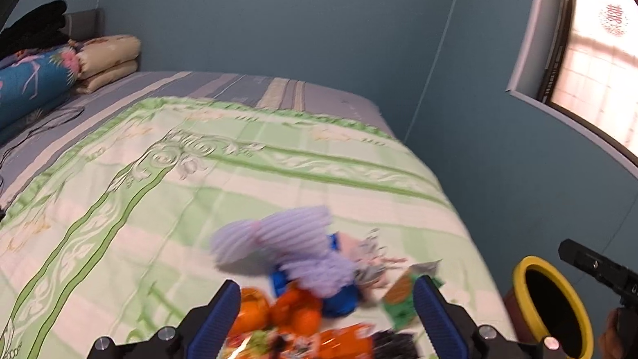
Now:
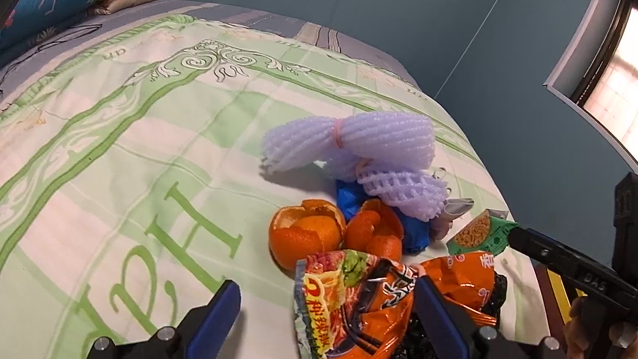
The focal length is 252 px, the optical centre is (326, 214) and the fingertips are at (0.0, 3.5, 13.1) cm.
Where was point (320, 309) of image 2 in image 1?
out of view
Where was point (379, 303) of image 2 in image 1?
out of view
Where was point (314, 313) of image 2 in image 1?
out of view
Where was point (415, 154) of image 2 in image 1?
[312, 246]
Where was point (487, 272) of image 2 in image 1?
[360, 343]
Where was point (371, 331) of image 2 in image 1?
out of view
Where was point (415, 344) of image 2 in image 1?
out of view
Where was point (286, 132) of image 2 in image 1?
[221, 237]
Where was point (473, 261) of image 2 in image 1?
[349, 335]
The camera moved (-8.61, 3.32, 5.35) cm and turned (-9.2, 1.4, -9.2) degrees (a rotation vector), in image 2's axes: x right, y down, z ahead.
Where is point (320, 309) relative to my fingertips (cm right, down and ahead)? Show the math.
Same point in image 1: out of view, so can't triangulate
Depth ≈ 11.7 cm
Right of the camera ≈ -0.3 cm
Down from the camera ≈ 4.6 cm
Offset = (right, down, depth) - fingertips = (-0.3, 4.6, 11.7) - (0.0, 3.5, 13.1) = (-0.3, 1.1, -1.4) cm
Would closing now pinch that exact spot? yes
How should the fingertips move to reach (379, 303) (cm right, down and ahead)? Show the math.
Same point in image 1: out of view, so can't triangulate
Depth ≈ 13.1 cm
Right of the camera ≈ 3.0 cm
Down from the camera ≈ 4.9 cm
Offset = (right, down, depth) - fingertips = (3.0, 4.9, 13.1) - (0.0, 3.5, 13.1) = (3.0, 1.4, 0.0) cm
Would closing now pinch that exact spot? maybe
